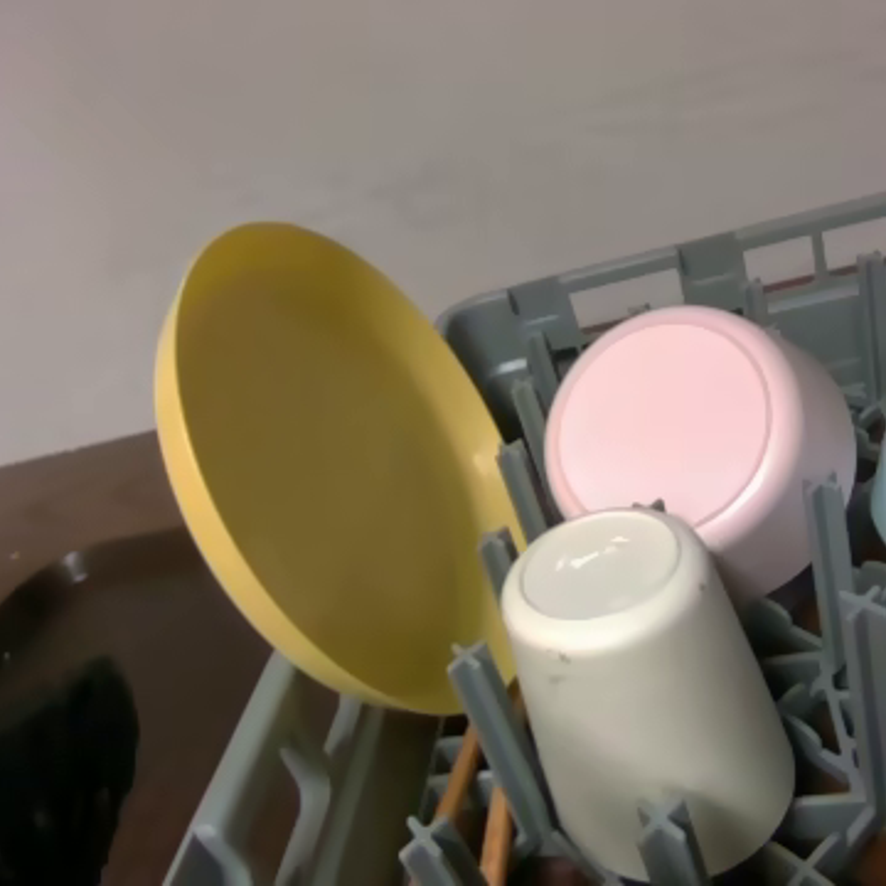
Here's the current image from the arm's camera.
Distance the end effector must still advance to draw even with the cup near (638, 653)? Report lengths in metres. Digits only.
0.081

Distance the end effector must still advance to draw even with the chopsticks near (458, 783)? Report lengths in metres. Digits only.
0.123

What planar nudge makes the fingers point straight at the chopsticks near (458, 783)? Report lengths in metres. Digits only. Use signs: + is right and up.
[-0.021, -0.144]

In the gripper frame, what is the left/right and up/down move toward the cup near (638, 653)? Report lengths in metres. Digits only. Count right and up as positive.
[0.028, -0.054]

